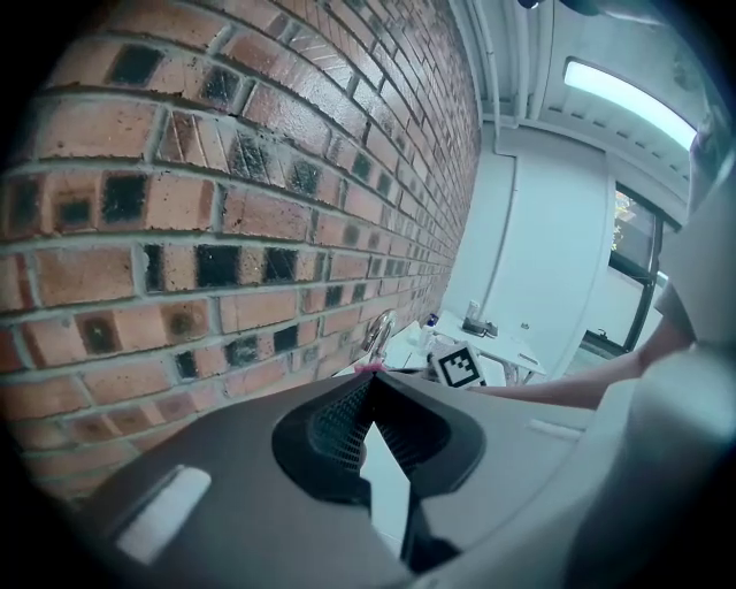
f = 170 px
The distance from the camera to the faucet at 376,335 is 32.4 centimeters.
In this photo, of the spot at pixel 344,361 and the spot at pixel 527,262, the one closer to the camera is the spot at pixel 344,361.
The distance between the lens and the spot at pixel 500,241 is 126.7 centimeters.
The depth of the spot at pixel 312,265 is 25.7 centimeters.
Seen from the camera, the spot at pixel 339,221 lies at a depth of 26.9 centimeters.
